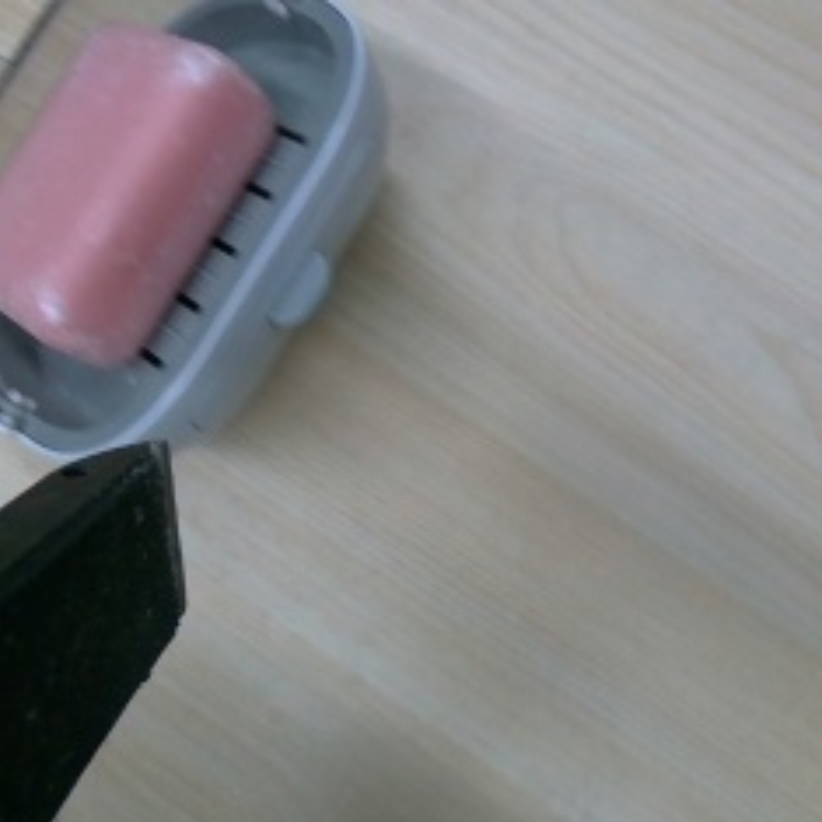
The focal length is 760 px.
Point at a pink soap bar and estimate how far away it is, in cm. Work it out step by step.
Position in the image: (82, 243)
Opposite edges: (34, 134), (204, 245)
Span in pixels = sqrt((204 - 34)**2 + (245 - 134)**2) = 203 px
Physical span ~ 4.6 cm
Distance = focal length * physical span / span in pixels = 760 * 4.6 / 203 = 17.2 cm
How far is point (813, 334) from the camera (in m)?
0.23
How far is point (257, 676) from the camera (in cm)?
22.7
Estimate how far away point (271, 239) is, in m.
0.19
